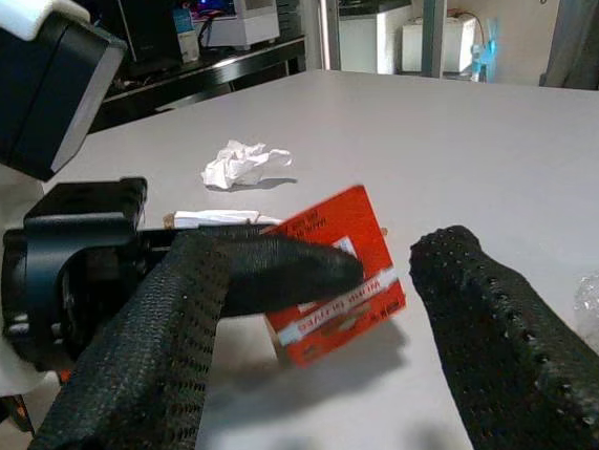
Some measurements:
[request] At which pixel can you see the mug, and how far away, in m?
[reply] not in frame
[request] nearer the camera? the red card or the surface at (421, 361)
[reply] the red card
